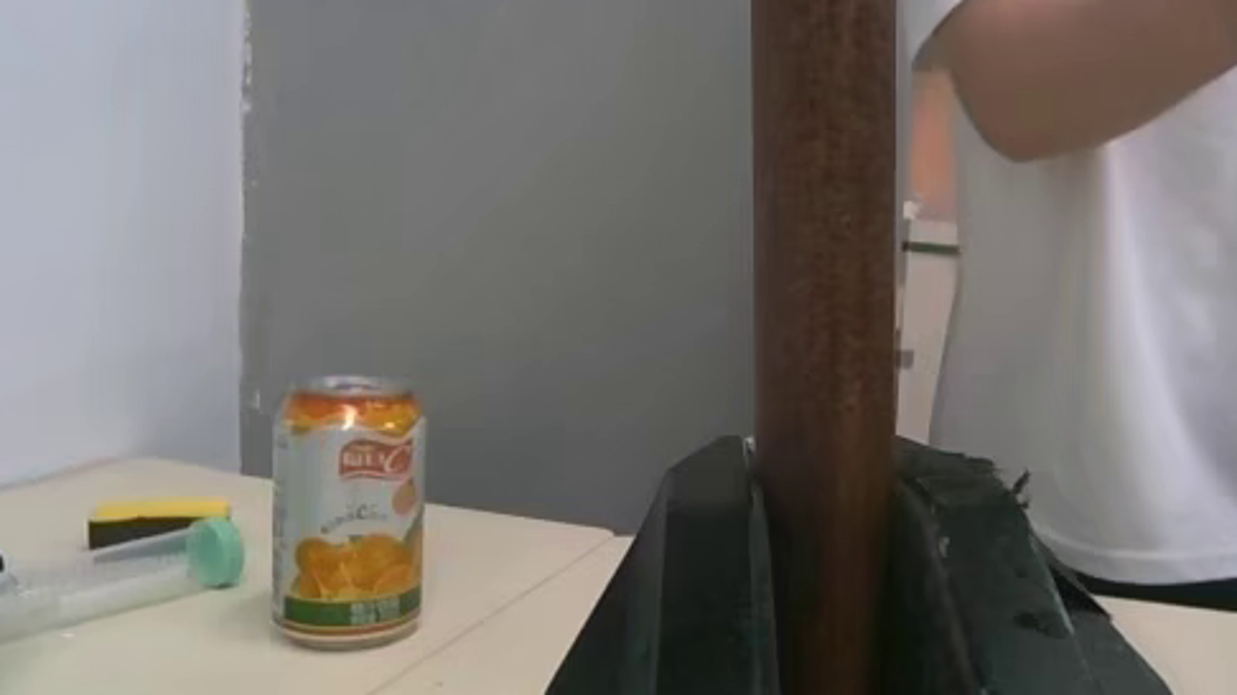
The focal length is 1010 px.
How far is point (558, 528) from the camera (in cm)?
64.4
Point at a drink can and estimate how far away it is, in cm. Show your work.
Position in the image: (352, 436)
Edges: (344, 648), (352, 378)
Span in the image = sqrt((352 - 344)**2 + (648 - 378)**2) = 270 px
Real span ~ 11.5 cm
Distance = focal length * real span / span in the image = 1010 * 11.5 / 270 = 43.0 cm
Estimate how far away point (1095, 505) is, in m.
0.651
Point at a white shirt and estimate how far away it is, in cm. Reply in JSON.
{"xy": [1189, 347], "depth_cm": 62.5}
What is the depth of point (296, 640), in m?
0.437
